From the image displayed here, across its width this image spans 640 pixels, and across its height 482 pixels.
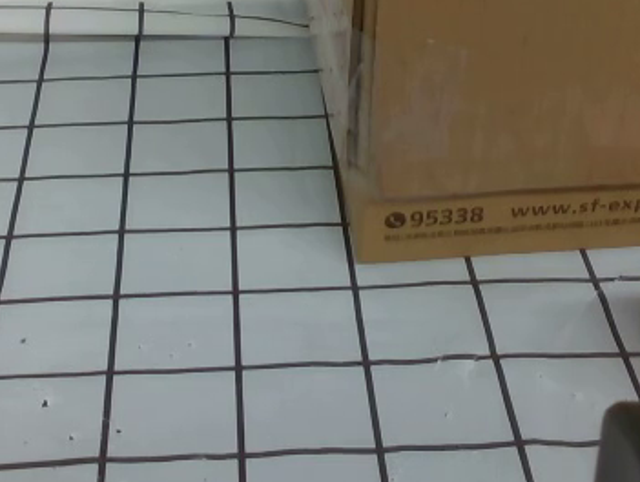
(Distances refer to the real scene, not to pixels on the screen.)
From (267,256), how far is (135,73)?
0.529 feet

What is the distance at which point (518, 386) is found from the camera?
1.386ft

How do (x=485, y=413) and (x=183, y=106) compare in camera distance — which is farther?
(x=183, y=106)

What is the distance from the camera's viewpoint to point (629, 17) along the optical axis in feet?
1.28

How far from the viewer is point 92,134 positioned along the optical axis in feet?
1.77

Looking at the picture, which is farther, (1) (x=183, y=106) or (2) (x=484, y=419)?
(1) (x=183, y=106)

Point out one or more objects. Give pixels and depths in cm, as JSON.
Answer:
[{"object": "checked tablecloth", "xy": [128, 351], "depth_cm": 43.2}]

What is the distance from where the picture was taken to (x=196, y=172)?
518mm

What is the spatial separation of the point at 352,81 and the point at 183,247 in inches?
4.53

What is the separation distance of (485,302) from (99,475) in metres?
0.17

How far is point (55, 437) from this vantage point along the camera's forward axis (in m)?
0.40

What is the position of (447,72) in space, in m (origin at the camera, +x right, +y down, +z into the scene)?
(0.046, -0.061, 0.399)

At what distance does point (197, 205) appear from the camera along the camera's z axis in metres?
0.50

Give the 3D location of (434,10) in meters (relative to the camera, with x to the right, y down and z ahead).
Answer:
(0.039, -0.080, 0.381)

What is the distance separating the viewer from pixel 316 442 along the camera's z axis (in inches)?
15.81

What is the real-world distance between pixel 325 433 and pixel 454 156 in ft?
0.38

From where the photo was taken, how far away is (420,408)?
16.29 inches
